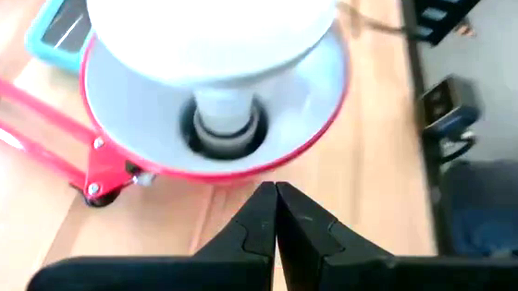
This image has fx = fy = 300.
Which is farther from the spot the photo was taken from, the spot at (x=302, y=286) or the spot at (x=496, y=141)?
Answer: the spot at (x=496, y=141)
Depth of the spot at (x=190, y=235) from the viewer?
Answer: 224 millimeters
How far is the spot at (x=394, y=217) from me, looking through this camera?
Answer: 270 millimeters
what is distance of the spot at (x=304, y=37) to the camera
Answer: 109 millimeters
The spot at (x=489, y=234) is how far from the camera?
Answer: 283 millimeters
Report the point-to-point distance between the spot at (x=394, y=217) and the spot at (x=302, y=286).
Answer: 228 millimeters
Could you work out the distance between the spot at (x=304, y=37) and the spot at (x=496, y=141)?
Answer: 1723 millimeters
